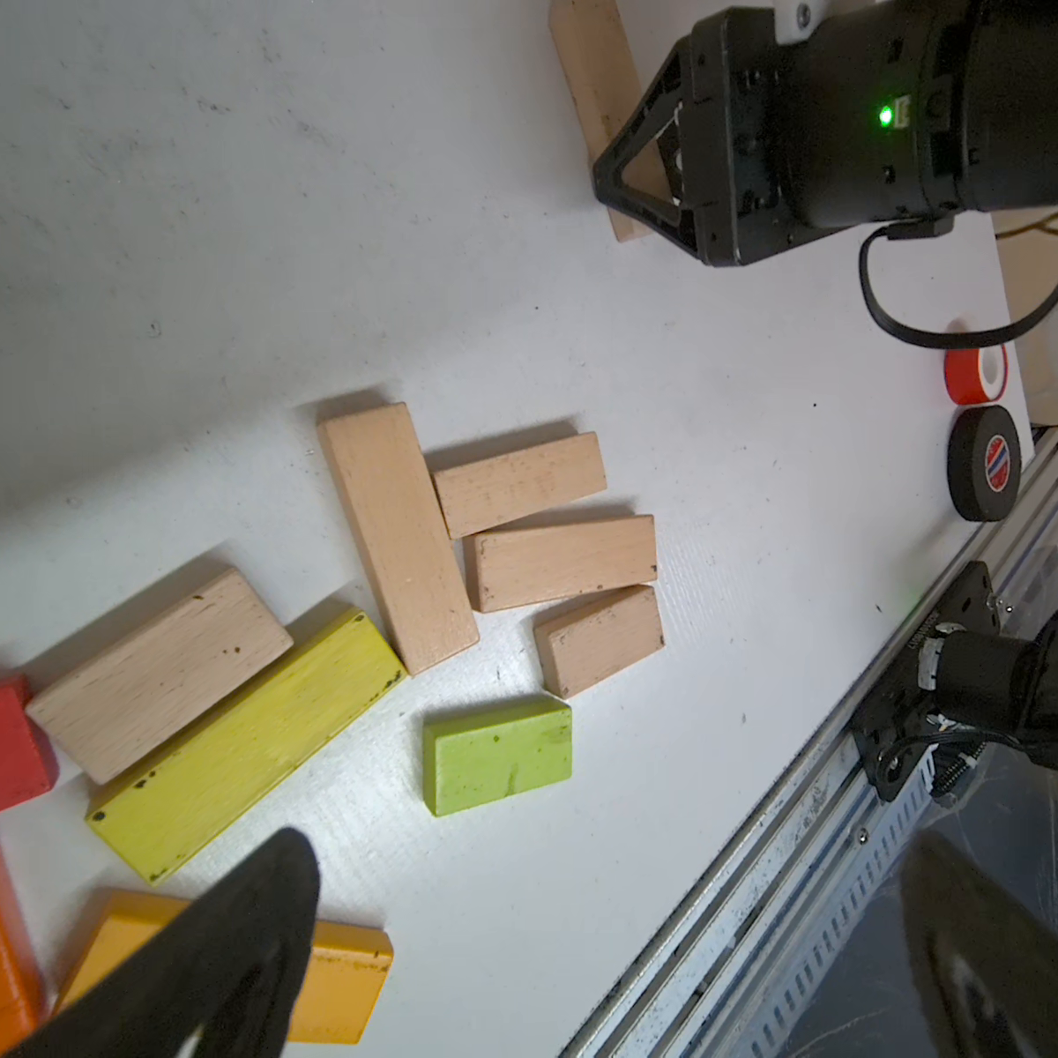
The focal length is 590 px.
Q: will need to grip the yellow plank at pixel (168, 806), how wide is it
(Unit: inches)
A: Around 1.2 in.
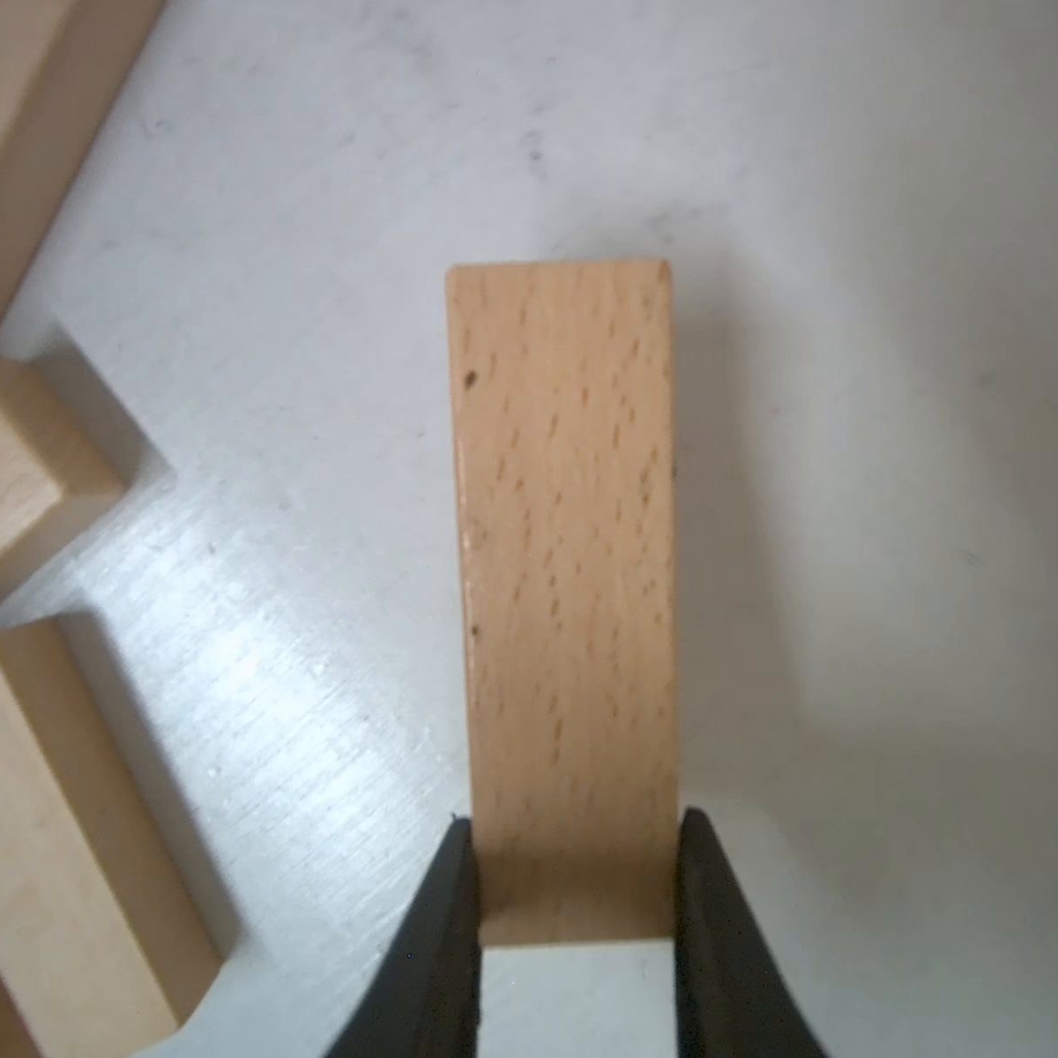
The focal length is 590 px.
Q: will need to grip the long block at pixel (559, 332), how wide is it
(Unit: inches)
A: Around 1.2 in.
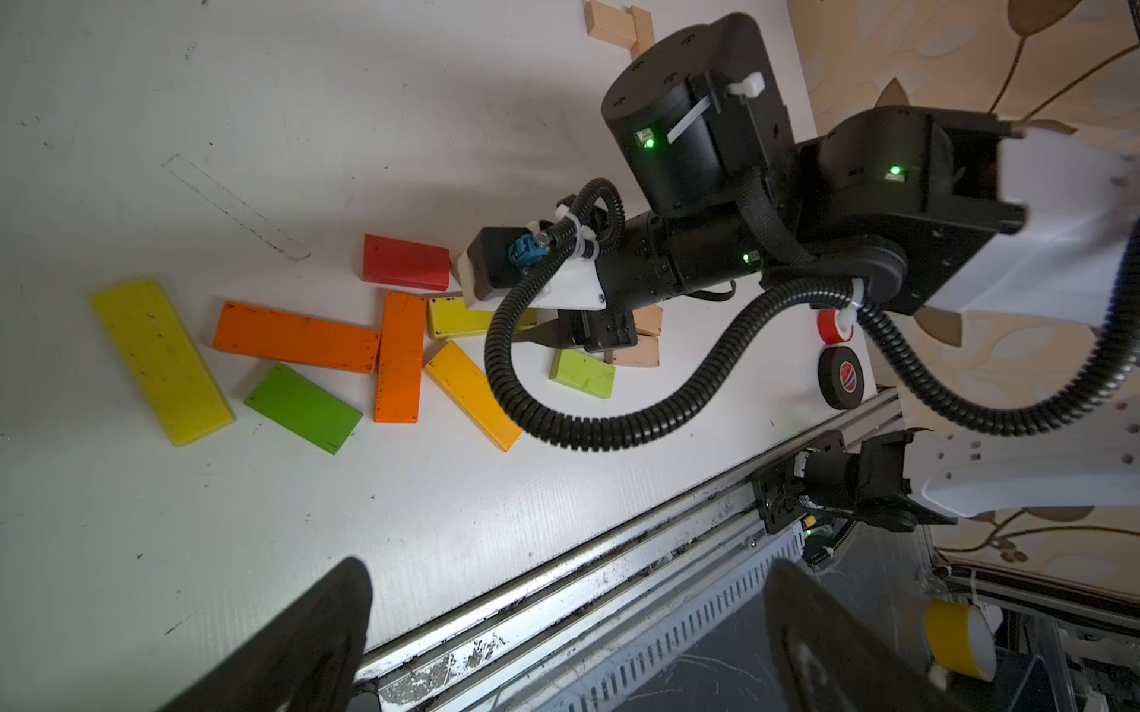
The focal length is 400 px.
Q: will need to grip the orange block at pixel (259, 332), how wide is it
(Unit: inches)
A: Around 1.1 in.
